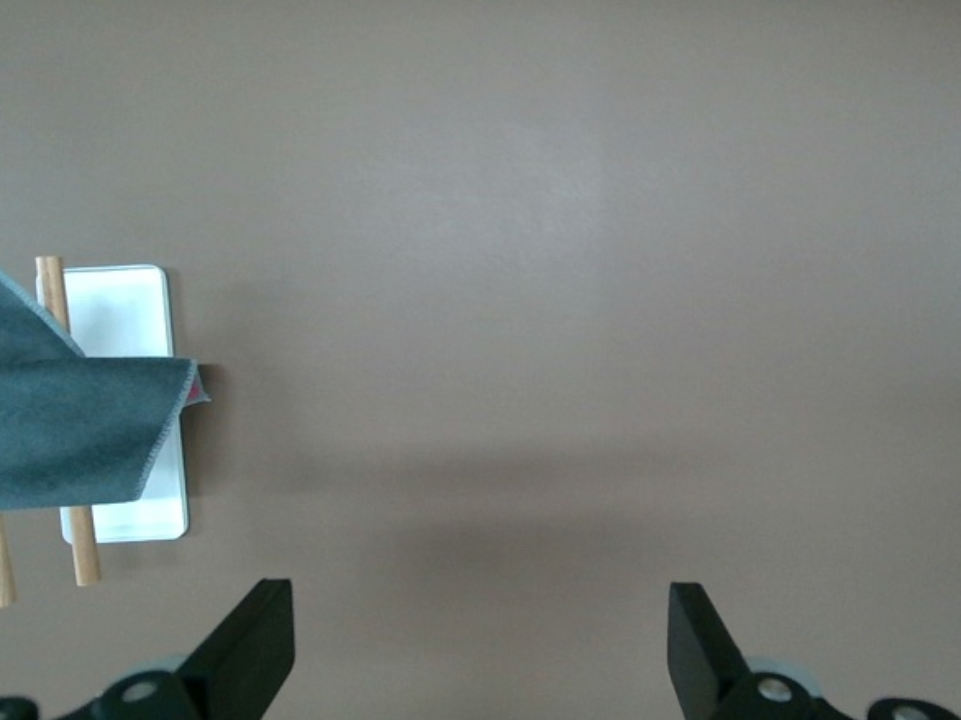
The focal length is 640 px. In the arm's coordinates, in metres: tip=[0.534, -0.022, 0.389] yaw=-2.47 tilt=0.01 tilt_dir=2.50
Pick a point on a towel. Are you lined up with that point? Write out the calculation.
Towel: pixel (84, 423)
Spot straight below the gripper: (512, 381)
Offset right in the image ≈ -0.303 m
Offset up in the image ≈ -0.010 m
Image right, in the arm's axes = (cos(yaw), sin(yaw)) = (cos(-2.47), sin(-2.47)) = (-0.783, -0.622)
Image up, in the arm's axes = (-sin(yaw), cos(yaw)) = (0.622, -0.783)
Move = offset right × image right + offset up × image up = -0.303 × (-0.783, -0.622) + (-0.010) × (0.622, -0.783) = (0.231, 0.196) m
Goal = tip + move = (0.534, -0.022) + (0.231, 0.196) = (0.765, 0.174) m
Length of the move = √(0.231² + 0.196²) = 0.303 m
Lined up (within 0.02 m)? 0.303 ≥ 0.02, so no
